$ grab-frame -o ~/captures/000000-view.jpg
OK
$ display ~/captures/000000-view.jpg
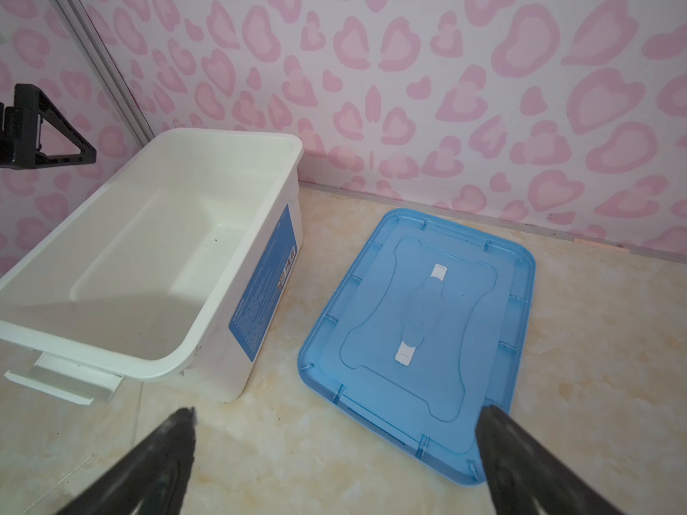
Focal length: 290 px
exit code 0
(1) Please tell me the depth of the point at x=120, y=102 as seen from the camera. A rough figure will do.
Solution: about 652 millimeters
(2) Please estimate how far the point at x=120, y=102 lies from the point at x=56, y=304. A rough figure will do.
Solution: about 549 millimeters
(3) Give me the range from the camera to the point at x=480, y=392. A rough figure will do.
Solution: about 345 millimeters
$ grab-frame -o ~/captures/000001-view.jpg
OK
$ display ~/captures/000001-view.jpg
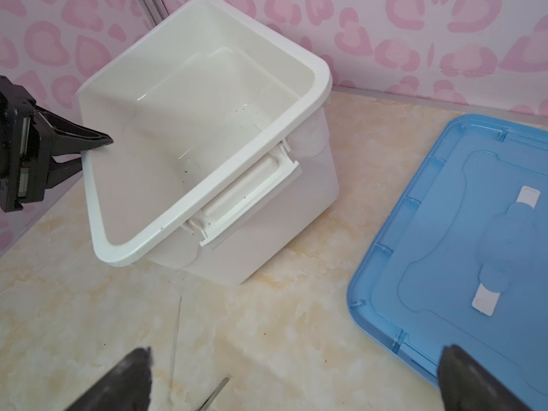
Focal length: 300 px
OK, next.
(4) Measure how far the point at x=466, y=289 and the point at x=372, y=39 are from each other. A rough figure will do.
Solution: about 381 millimeters
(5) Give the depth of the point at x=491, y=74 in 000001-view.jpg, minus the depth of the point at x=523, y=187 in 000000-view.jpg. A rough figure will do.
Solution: -78 millimeters
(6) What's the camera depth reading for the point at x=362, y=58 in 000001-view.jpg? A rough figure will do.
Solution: about 506 millimeters
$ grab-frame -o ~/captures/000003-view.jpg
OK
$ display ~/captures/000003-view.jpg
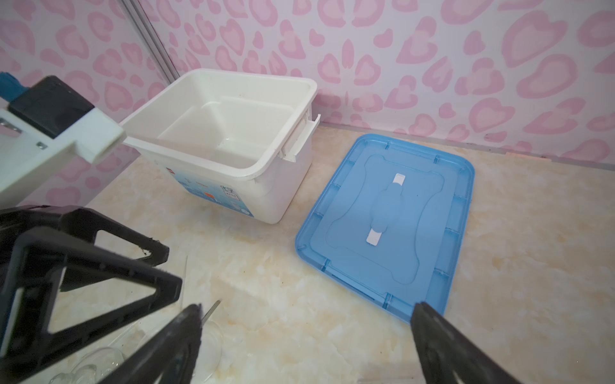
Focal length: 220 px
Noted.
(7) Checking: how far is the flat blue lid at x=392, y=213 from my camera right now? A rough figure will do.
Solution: about 402 millimeters
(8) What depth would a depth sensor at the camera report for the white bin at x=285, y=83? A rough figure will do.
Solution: about 407 millimeters
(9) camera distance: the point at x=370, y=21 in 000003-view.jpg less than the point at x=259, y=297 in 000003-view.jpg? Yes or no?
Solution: no
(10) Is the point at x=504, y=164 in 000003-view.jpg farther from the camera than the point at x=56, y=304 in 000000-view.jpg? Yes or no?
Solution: yes
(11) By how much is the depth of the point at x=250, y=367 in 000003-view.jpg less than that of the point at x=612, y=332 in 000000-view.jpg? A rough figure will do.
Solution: 85 millimeters
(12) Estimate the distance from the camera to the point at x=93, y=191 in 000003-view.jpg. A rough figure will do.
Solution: about 617 millimeters
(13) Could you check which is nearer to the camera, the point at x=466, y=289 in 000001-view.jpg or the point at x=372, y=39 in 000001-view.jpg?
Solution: the point at x=466, y=289 in 000001-view.jpg
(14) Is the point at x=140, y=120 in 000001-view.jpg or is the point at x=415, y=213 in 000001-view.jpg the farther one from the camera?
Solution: the point at x=140, y=120 in 000001-view.jpg
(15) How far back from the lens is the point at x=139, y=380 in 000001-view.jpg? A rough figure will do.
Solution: about 91 millimeters
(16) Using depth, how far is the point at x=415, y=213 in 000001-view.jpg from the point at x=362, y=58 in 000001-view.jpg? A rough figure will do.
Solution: about 291 millimeters
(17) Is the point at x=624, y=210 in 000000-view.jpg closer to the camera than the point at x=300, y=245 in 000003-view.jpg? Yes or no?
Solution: no
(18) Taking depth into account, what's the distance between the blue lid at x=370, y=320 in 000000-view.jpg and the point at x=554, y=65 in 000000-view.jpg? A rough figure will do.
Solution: about 386 millimeters
